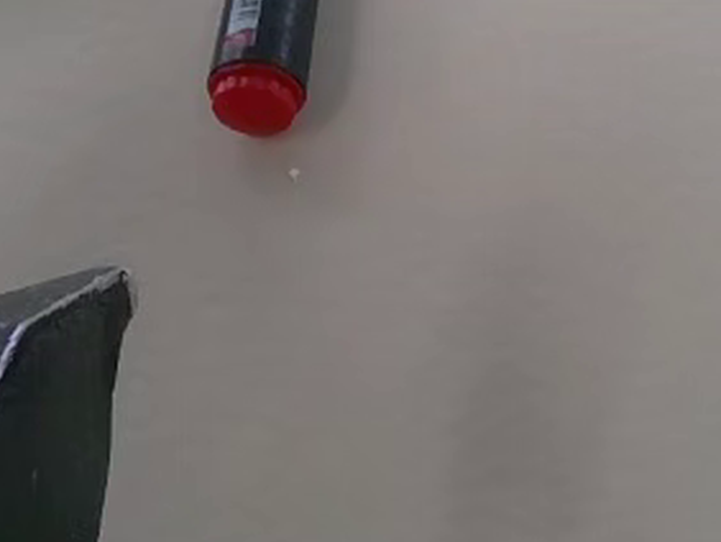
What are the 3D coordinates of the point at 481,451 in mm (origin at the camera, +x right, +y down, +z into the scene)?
(18, 26, 149)

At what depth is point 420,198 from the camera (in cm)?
17.3

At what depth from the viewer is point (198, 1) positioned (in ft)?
0.66

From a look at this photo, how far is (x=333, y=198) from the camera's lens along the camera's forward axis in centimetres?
17.6

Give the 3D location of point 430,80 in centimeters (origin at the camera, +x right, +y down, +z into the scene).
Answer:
(1.3, -3.5, 18.4)

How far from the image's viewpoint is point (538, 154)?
172 mm

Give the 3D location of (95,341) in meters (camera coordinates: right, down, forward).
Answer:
(-0.024, 0.006, 0.091)

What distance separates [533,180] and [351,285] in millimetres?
36

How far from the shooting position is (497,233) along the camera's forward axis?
6.56 inches

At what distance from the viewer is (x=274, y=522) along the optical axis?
0.15m

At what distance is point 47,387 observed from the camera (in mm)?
78

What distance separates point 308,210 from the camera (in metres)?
0.17

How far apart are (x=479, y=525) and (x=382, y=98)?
0.08 meters

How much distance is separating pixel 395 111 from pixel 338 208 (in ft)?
0.07

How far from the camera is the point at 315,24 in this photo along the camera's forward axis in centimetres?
19.5

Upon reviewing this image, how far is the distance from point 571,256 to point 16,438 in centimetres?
10.8
